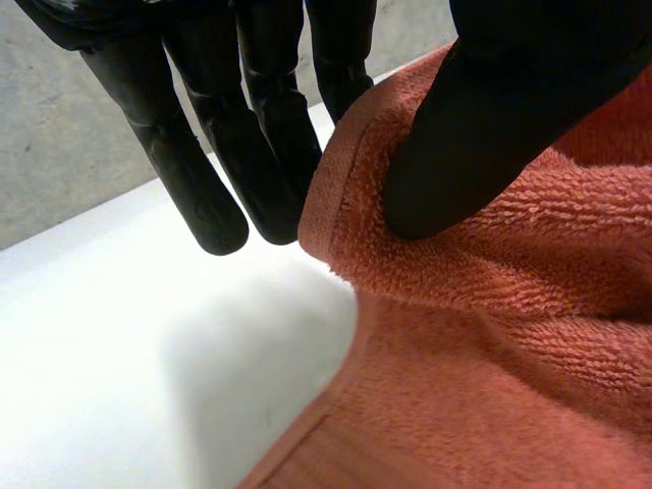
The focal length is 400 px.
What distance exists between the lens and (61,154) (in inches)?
20.56

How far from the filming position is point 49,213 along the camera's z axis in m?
0.532

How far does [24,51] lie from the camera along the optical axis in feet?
1.559

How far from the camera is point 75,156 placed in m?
0.531

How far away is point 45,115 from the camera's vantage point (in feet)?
1.647

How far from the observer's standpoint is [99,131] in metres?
0.538

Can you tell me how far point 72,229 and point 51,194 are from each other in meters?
0.076

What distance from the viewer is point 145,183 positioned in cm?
58.2

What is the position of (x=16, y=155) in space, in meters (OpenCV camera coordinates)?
(-0.389, -0.116, 0.497)

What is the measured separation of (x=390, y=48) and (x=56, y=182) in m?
0.606

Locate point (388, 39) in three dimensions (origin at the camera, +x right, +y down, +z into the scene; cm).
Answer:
(11.6, -39.1, 74.5)

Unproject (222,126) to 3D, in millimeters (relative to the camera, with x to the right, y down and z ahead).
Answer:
(-33, -39, 127)

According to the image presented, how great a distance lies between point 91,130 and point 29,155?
79 mm

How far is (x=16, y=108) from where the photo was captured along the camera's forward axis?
486 millimetres

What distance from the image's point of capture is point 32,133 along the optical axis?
50.0 cm

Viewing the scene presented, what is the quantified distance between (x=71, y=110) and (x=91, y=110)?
0.022 meters
